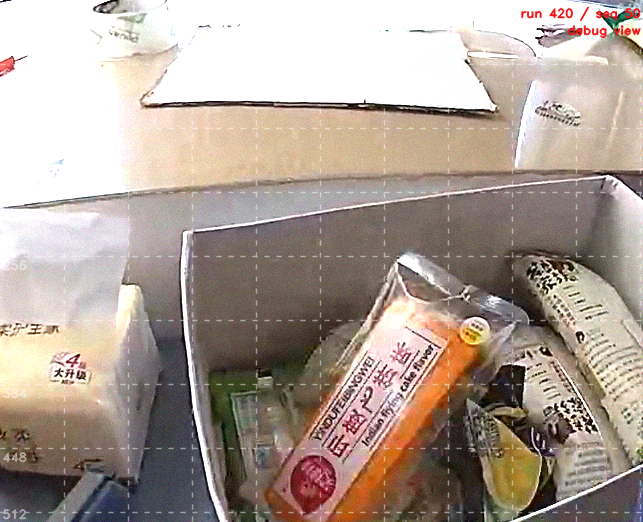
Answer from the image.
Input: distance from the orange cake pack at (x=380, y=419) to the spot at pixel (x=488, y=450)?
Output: 5.8 centimetres
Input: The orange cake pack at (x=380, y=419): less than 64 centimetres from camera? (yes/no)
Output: yes
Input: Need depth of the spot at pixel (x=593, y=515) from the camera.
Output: 21.6 centimetres
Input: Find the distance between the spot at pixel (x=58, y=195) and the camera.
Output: 36.2 centimetres
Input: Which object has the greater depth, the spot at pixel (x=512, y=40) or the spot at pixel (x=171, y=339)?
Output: the spot at pixel (x=512, y=40)
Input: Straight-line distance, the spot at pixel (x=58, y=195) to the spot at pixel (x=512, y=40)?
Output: 51.0 centimetres
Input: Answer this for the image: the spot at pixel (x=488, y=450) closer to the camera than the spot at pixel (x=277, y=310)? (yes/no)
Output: yes
